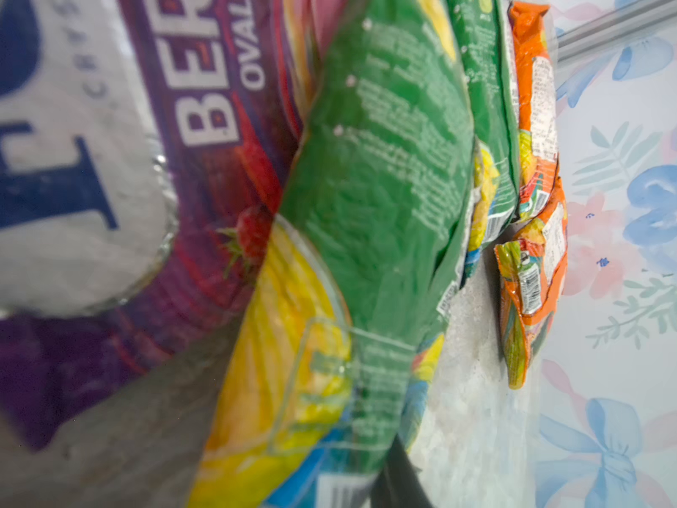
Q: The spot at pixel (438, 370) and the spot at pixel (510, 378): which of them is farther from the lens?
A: the spot at pixel (510, 378)
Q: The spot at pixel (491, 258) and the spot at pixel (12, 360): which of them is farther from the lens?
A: the spot at pixel (491, 258)
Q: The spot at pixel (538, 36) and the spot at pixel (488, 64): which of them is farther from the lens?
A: the spot at pixel (538, 36)
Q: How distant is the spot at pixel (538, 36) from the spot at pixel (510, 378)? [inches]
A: 9.6 inches
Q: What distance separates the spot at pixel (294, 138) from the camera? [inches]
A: 2.5 inches
